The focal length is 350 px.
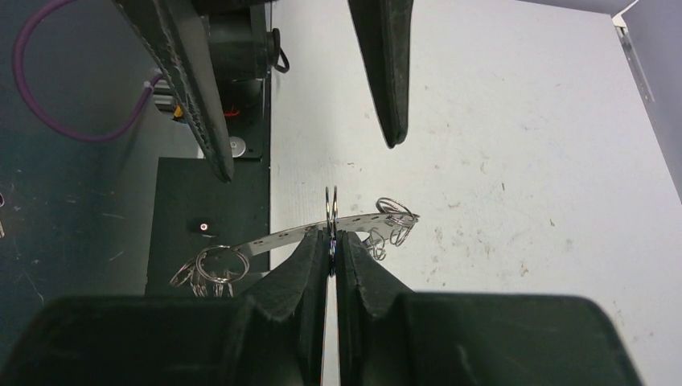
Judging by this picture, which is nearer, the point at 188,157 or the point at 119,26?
the point at 188,157

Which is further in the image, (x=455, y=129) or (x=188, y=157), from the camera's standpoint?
(x=455, y=129)

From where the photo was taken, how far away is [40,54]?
0.432m

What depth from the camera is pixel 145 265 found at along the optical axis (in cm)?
38.3

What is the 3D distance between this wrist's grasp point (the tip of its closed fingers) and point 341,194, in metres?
0.314

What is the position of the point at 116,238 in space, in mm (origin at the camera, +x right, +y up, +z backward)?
(-247, -51, -385)

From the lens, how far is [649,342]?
1.626ft

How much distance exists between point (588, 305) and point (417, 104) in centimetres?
53.4

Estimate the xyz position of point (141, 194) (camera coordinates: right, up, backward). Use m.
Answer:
(-0.230, -0.002, -0.406)

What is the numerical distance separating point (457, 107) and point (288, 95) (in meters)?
0.267

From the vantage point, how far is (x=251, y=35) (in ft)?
1.130

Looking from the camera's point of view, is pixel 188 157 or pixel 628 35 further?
pixel 628 35

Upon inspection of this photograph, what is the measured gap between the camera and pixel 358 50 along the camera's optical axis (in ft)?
1.797

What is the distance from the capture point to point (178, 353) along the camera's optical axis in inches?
1.22

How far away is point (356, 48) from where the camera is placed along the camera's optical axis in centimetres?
54.9

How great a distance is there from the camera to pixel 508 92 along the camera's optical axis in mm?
591

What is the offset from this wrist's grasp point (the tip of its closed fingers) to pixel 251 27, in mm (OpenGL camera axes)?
(-83, 181, -194)

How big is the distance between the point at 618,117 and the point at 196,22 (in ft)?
2.507

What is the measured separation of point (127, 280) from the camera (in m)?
0.374

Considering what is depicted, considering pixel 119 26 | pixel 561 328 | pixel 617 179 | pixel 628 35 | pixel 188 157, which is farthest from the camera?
pixel 628 35

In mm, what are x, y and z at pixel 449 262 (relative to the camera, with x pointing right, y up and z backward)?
(149, -94, -466)

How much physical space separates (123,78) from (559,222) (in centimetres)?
64.9

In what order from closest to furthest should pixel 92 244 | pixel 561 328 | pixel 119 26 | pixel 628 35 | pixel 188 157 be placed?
pixel 561 328 < pixel 92 244 < pixel 188 157 < pixel 119 26 < pixel 628 35

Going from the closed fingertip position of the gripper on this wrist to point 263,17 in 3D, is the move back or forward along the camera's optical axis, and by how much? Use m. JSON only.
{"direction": "forward", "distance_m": 0.199}

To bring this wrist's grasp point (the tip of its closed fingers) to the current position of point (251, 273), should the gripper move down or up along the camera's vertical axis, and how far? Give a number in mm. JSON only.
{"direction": "down", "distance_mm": 74}

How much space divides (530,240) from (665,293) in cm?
23.9

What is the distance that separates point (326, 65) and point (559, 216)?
16.68 inches
